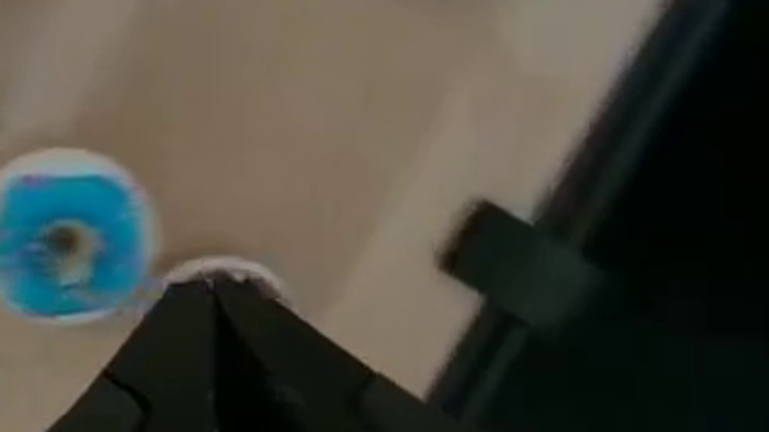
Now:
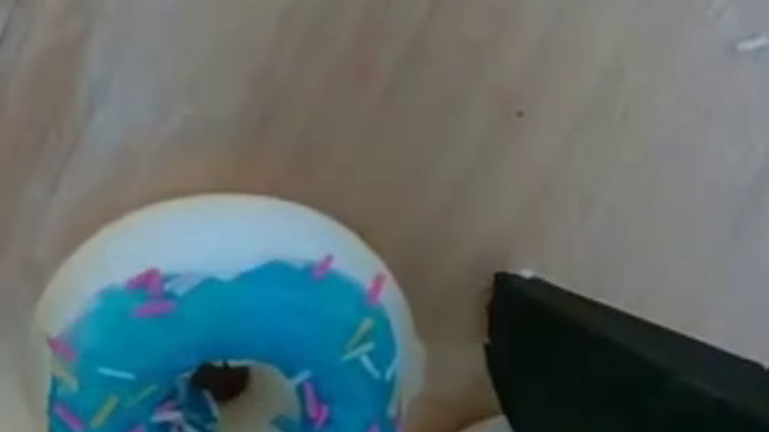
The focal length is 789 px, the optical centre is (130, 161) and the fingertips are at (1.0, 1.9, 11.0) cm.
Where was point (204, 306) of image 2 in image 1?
[55, 190]
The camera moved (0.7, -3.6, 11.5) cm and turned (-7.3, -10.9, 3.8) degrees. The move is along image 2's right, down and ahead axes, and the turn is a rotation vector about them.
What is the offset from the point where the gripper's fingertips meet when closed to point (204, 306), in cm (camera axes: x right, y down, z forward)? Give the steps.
In image 1: (55, 190)
Lens distortion: small
Corrected for the turn = (55, 190) rotated by (7.3, 10.9, -3.8) degrees = (204, 89)
Parallax in y = 89 - 306 = -217 px
Pixels from centre = 89 - 161 = -72 px
Depth = (focal length * move down - pixels from centre * move ahead) / parallax = (789 * (-3.6) - (-72) * 11.5) / (-217) = (-2840.4 - (-828)) / (-217) = -2012.4 / (-217) = 9.3 cm
Right of the camera = (x - centre x) * depth / focal length = (204 - 130) * 9.3 / 789 = 0.9 cm
Down from the camera = (y - centre y) * depth / focal length = (306 - 161) * 9.3 / 789 = 1.7 cm
Offset = (right, down, depth) - fingertips = (0.9, 1.7, 9.3) - (1.0, 1.9, 11.0) = (-0.1, -0.2, -1.7) cm
Between the fingers? yes
